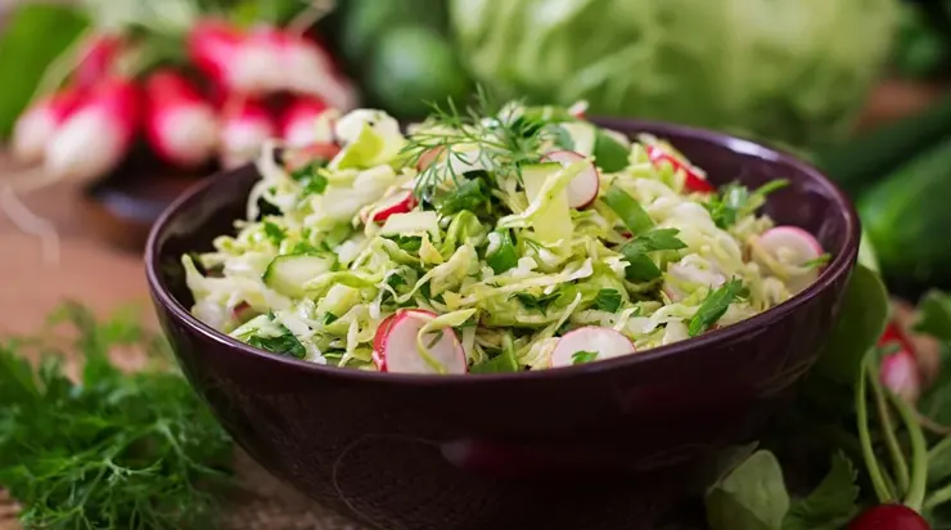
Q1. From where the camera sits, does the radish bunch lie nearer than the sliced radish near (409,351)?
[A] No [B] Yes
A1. [A] No

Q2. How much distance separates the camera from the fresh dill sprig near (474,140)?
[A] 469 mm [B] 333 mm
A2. [A] 469 mm

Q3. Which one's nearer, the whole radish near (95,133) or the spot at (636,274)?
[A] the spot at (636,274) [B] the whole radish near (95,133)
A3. [A] the spot at (636,274)

